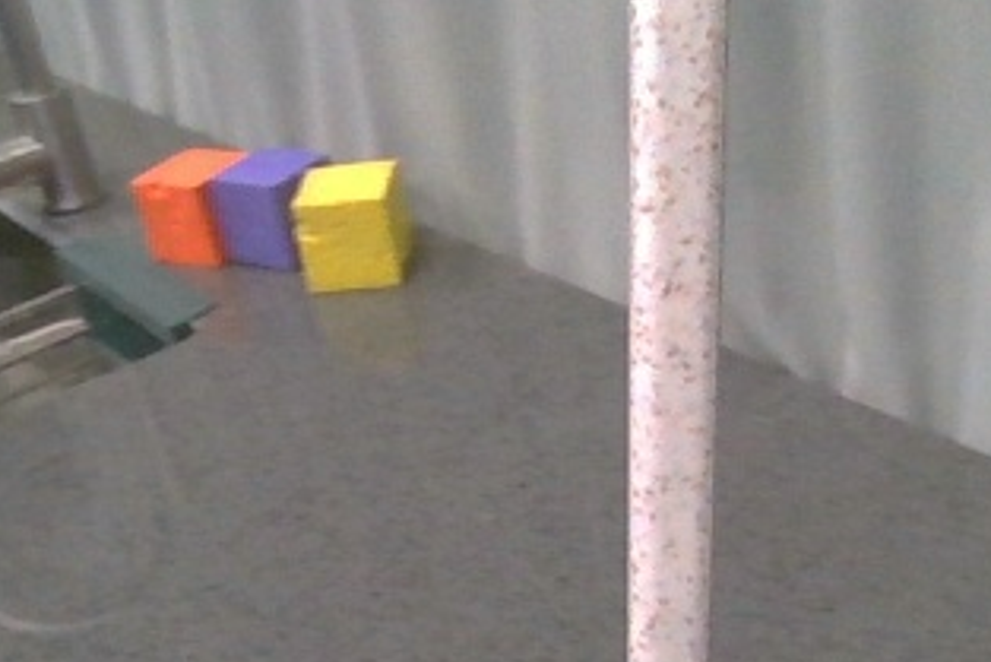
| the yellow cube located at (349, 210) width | 74 millimetres |
